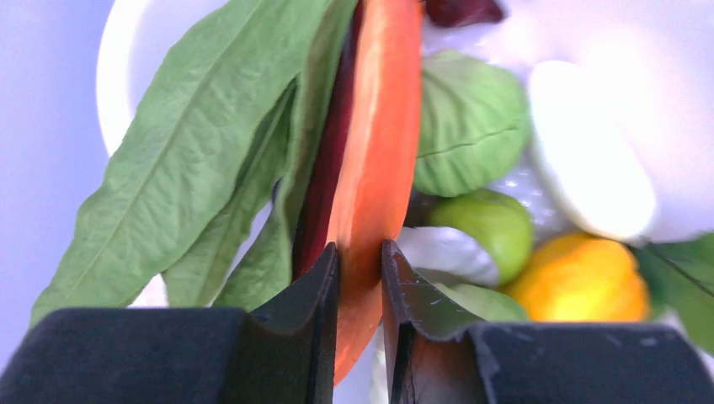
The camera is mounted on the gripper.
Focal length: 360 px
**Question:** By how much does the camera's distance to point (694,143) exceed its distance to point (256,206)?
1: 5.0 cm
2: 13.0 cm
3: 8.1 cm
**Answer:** 3

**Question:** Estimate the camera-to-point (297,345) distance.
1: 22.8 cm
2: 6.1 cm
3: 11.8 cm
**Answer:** 2

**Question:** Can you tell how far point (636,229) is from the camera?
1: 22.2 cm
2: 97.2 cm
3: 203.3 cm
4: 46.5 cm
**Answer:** 1

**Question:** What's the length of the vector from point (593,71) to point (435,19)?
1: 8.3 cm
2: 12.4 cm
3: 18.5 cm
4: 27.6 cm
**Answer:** 2

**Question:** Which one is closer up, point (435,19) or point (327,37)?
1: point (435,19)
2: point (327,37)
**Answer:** 2

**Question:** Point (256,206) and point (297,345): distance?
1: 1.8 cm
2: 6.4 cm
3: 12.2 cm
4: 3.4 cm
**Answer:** 3

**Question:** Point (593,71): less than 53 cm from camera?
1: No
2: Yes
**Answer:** 2

